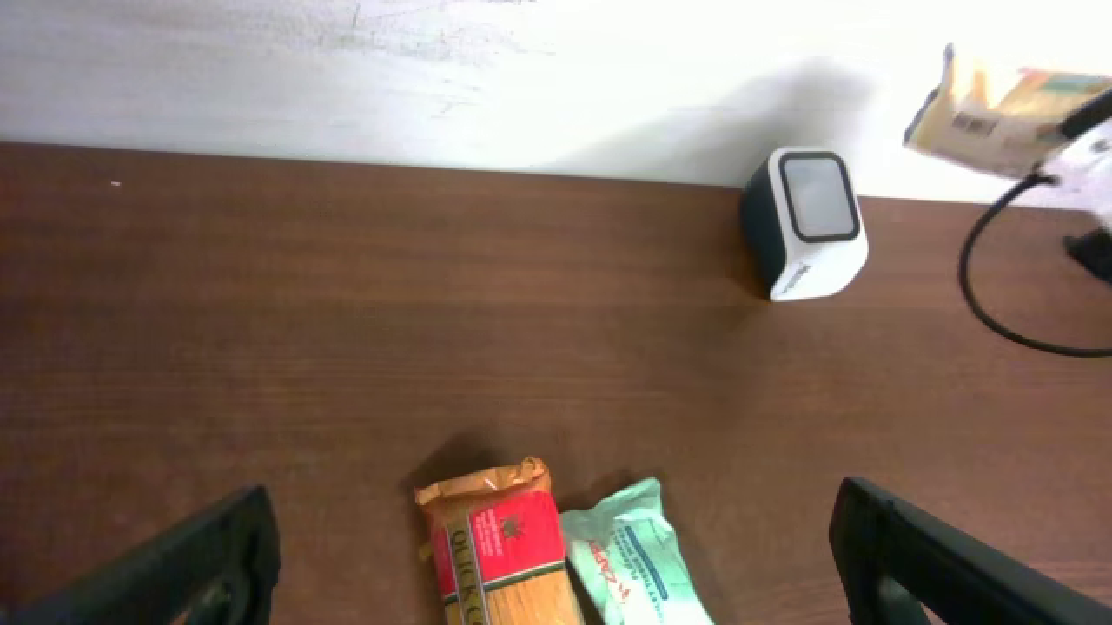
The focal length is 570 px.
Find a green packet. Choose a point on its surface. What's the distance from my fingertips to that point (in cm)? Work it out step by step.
Where the fingertips would meet: at (552, 514), depth ≈ 9.5 cm
Green packet: at (619, 537), depth ≈ 36.5 cm
Forward = object depth - fingertip depth = 36.5 - 9.5 = 27.0 cm
Right of the fingertips ≈ 4.0 cm
Down from the fingertips ≈ 11.1 cm
Distance = √(forward² + right² + down²) = √(27.0² + 4.0² + 11.1²) = 29.5 cm
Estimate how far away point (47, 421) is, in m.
0.362
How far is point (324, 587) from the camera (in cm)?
34.7
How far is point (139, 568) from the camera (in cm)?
7.1
